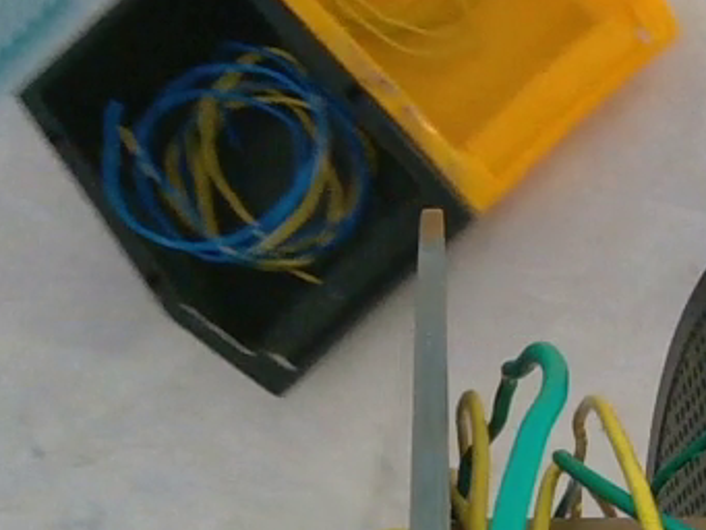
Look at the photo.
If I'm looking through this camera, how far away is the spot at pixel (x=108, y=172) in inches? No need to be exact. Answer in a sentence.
The distance from the camera to the spot at pixel (x=108, y=172) is 14 inches.
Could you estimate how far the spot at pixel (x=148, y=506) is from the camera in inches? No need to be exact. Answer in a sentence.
Seen from the camera, the spot at pixel (x=148, y=506) lies at a depth of 16 inches.
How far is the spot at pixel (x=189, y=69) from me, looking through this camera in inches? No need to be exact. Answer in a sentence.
The distance from the camera to the spot at pixel (x=189, y=69) comes out to 17 inches.
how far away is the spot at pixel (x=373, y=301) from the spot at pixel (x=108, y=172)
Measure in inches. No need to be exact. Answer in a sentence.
The real-world distance between the spot at pixel (x=108, y=172) and the spot at pixel (x=373, y=301) is approximately 5 inches.
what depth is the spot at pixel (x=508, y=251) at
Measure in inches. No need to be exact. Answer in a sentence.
The estimated depth of the spot at pixel (x=508, y=251) from the camera is 15 inches.
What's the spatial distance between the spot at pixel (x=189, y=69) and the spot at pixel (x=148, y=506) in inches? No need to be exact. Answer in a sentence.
The spot at pixel (x=148, y=506) lies at a distance from the spot at pixel (x=189, y=69) of about 9 inches.
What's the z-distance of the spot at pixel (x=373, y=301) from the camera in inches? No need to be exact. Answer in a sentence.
The distance from the camera to the spot at pixel (x=373, y=301) comes out to 14 inches.
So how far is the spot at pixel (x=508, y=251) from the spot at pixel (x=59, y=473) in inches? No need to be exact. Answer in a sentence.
The distance separating the spot at pixel (x=508, y=251) and the spot at pixel (x=59, y=473) is roughly 10 inches.
